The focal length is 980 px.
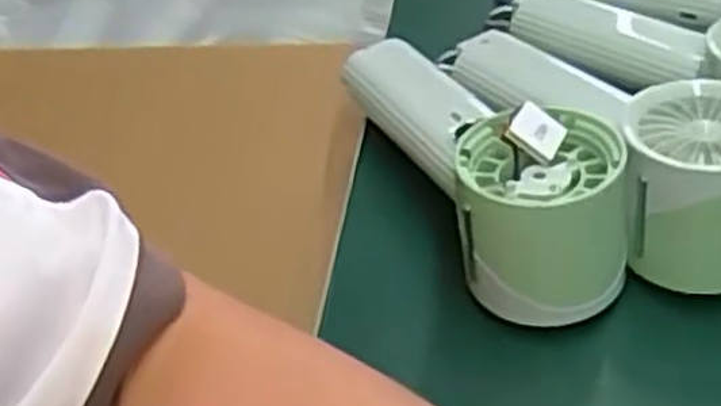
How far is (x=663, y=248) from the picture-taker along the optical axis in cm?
37.4

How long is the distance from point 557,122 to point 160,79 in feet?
0.89

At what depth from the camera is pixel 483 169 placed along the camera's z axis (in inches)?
15.01

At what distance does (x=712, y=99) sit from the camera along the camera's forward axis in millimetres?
383

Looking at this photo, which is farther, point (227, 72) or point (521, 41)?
point (227, 72)

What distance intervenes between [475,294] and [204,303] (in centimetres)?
12.5

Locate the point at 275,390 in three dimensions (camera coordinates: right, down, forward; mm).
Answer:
(-24, 54, 282)

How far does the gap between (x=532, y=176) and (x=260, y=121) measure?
222 millimetres

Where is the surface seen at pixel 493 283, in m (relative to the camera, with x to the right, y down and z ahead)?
(0.051, 0.031, 0.377)

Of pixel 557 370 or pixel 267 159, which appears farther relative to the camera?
pixel 267 159

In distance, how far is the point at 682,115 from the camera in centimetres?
38.1

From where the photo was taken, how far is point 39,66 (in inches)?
22.81

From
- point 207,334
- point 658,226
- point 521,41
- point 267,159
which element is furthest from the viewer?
point 267,159

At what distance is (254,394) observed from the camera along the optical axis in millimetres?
281

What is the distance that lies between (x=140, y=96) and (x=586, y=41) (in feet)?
0.86

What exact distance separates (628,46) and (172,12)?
0.42m

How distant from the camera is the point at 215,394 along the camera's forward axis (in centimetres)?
28.1

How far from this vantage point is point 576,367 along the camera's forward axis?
1.243 feet

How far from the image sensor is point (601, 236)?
35.3cm

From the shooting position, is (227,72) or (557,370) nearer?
(557,370)

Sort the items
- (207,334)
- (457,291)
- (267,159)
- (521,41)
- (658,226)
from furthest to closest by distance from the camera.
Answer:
(267,159)
(521,41)
(457,291)
(658,226)
(207,334)

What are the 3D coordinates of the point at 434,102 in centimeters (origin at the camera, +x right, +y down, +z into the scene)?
(3.4, -4.5, 43.9)

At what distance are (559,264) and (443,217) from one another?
8.1 centimetres
